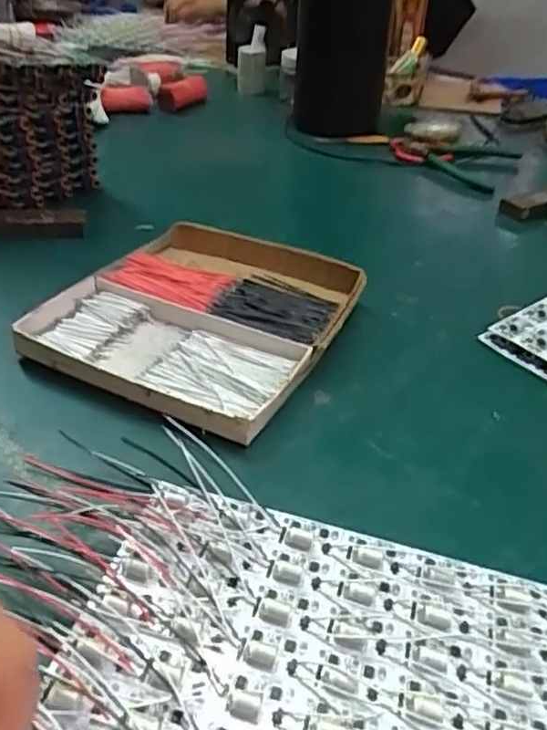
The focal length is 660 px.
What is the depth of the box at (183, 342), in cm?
49.7
